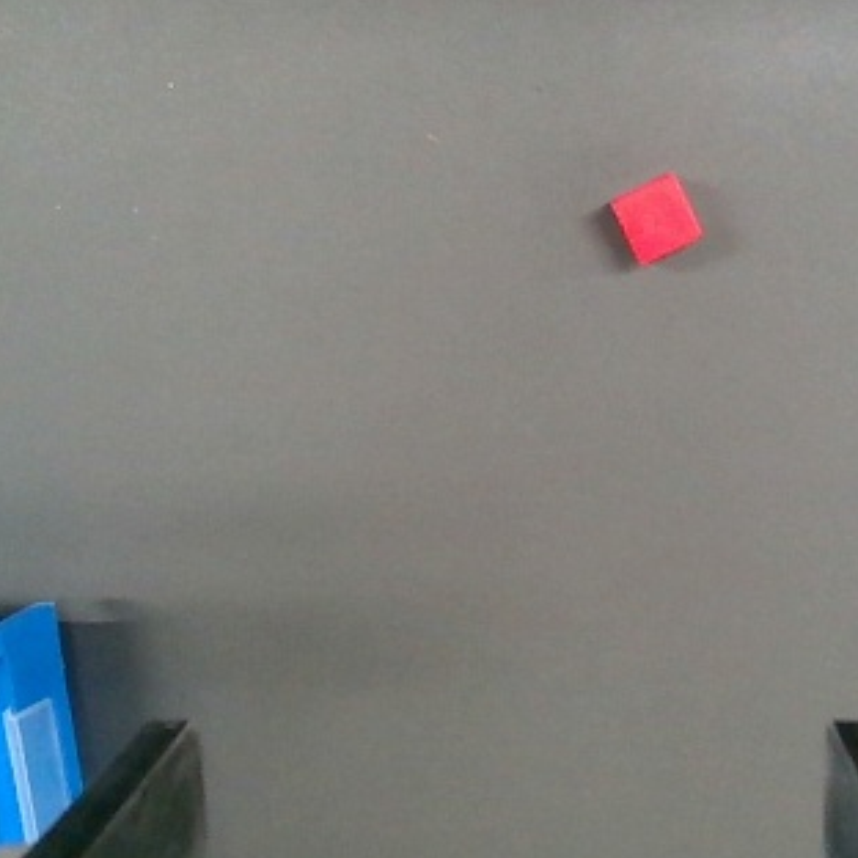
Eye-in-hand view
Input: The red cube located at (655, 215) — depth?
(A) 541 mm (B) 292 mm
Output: (A)
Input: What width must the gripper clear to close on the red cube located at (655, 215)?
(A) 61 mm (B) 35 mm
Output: (B)
